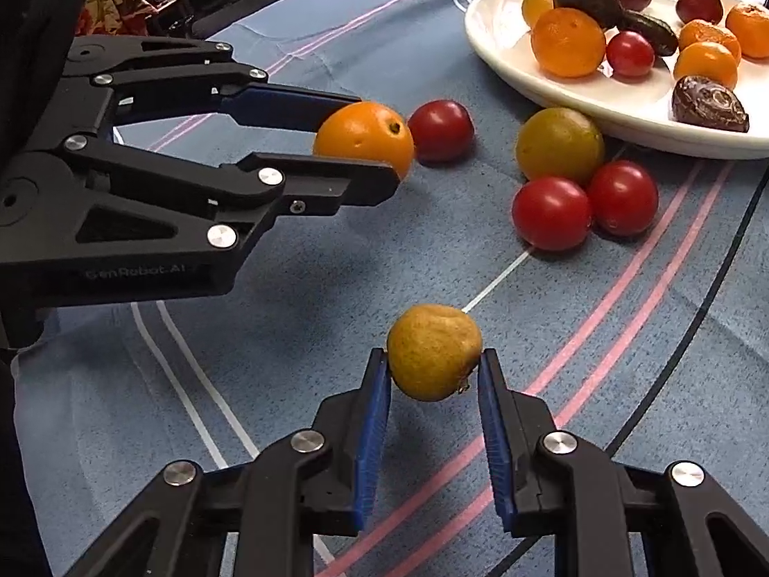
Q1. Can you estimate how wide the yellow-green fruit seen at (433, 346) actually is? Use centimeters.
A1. 2.5 cm

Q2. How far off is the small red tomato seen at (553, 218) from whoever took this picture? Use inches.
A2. 5.9 in

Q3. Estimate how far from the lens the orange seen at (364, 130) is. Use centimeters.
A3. 14.6 cm

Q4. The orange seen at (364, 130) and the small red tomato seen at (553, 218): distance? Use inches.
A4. 3.0 in

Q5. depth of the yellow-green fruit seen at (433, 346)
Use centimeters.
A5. 11.1 cm

